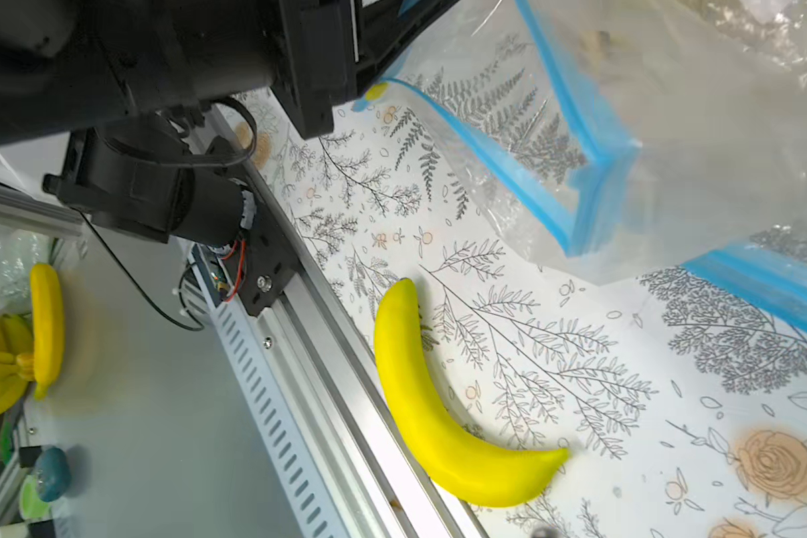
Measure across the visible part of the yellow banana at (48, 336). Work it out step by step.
Actual size: about 15.8 cm
Edges: (45, 264), (50, 385)
Size in pixels = sqrt((50 - 45)^2 + (385 - 264)^2) = 121 px
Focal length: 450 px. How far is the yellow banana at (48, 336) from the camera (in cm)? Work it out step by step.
Depth = focal length * actual size / size in pixels = 450 * 15.8 / 121 = 58.8 cm
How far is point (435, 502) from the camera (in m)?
0.29
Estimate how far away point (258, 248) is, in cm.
40.8
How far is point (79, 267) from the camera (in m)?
0.63
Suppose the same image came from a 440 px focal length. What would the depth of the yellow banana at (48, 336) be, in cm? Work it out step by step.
Depth = focal length * actual size / size in pixels = 440 * 15.8 / 121 = 57.5 cm
